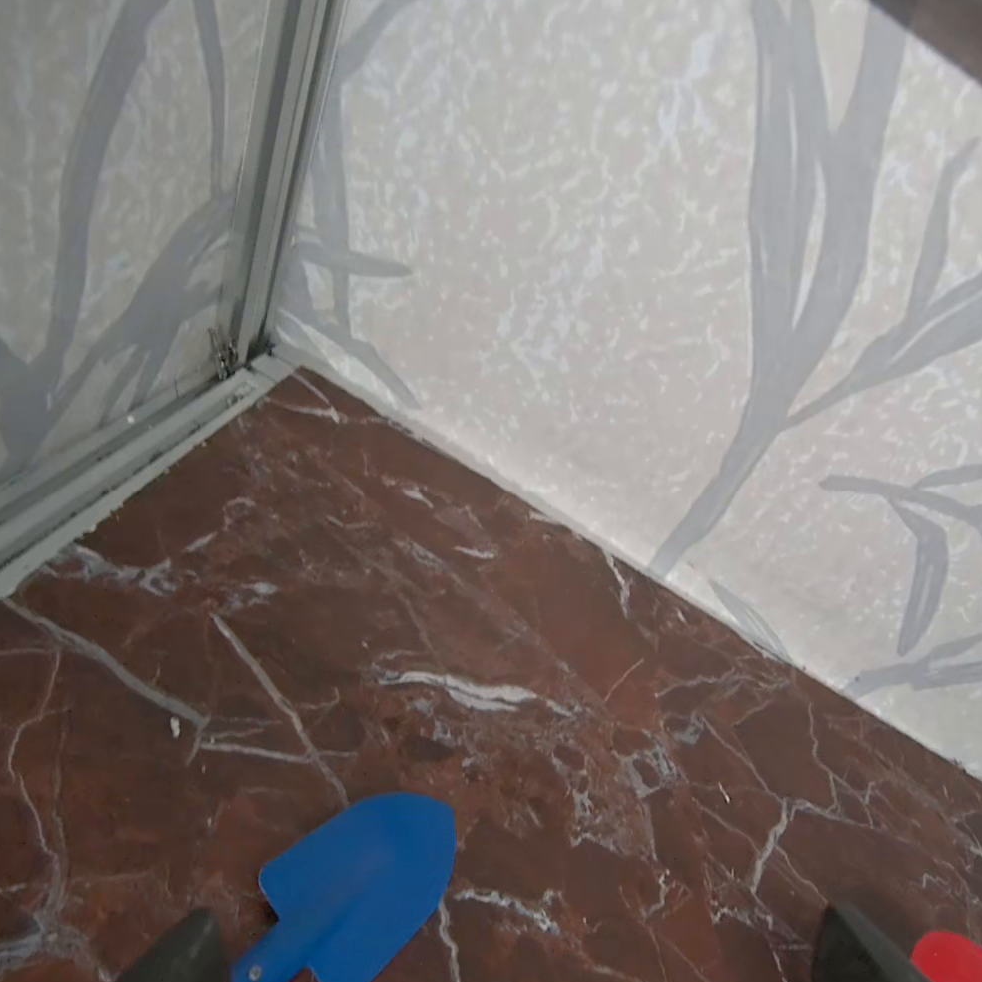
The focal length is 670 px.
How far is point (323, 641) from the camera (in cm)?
37.3
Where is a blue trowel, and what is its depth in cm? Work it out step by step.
Pixel: (353, 887)
Edges: (274, 860), (382, 968)
Apparent size = √((382 − 274)² + (968 − 860)²) = 153 px
True size ≈ 6.2 cm
Depth = focal length × true size / apparent size = 670 × 6.2 / 153 = 27.2 cm
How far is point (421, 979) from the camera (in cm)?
28.7
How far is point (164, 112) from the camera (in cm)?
37.6
